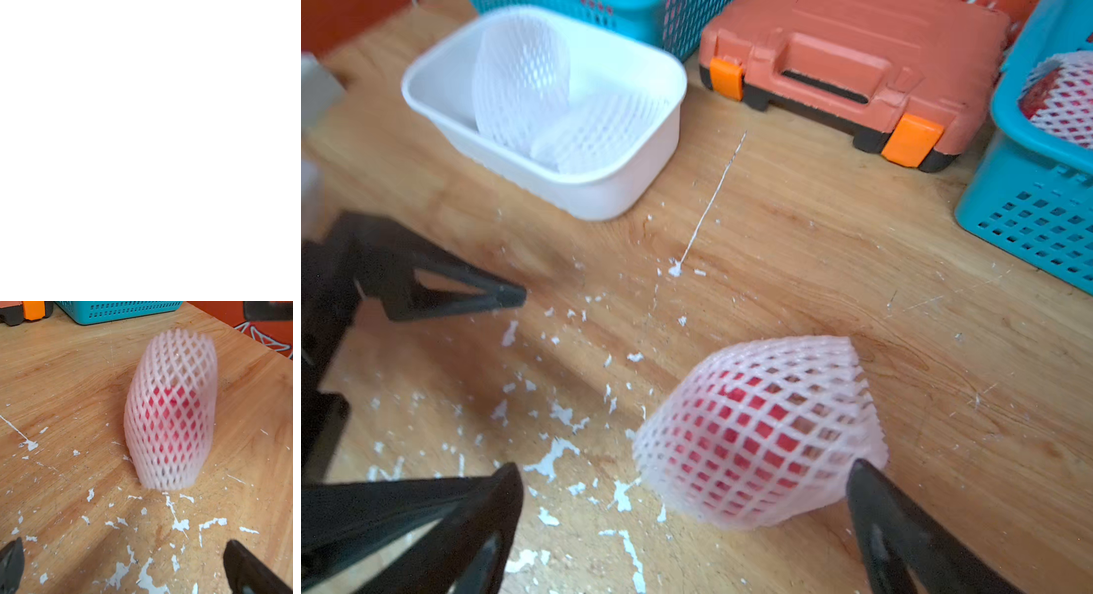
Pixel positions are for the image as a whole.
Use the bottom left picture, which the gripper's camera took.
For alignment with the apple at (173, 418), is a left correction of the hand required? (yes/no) no
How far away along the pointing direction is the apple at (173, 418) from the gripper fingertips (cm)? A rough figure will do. 8cm
